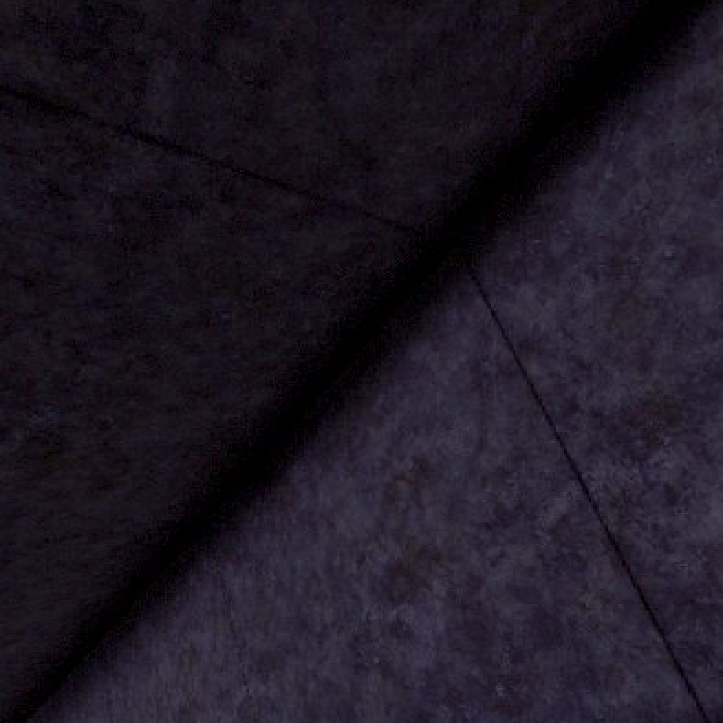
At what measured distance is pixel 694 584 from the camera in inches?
92.0

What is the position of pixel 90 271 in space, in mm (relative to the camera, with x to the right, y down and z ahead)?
(-1248, -394, 2985)

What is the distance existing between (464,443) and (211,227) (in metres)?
1.80

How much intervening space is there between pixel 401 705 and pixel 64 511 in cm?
306

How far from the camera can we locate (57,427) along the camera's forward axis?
3.91m

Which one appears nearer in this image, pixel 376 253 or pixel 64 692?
pixel 376 253

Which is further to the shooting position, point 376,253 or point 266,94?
point 376,253

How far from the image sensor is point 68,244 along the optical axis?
2824 millimetres

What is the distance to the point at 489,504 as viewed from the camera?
3262mm

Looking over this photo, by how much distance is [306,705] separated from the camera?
448 centimetres

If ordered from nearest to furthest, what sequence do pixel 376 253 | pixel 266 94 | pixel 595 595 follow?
pixel 266 94 → pixel 595 595 → pixel 376 253

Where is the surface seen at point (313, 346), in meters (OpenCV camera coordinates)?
(-0.30, -0.07, 4.07)

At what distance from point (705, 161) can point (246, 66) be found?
1.95 m

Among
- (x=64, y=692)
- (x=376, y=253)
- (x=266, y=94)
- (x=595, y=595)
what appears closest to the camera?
(x=266, y=94)

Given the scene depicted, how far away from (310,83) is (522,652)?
294 centimetres

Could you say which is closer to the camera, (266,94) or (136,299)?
(266,94)

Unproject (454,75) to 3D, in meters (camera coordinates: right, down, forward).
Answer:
(0.43, -1.23, 2.71)

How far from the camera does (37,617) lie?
6.71 metres

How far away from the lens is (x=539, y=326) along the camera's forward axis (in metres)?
3.13

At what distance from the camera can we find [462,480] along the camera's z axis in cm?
344

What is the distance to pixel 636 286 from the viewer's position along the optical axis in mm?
2719

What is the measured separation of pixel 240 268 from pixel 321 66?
112 cm

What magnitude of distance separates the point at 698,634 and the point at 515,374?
1562 mm
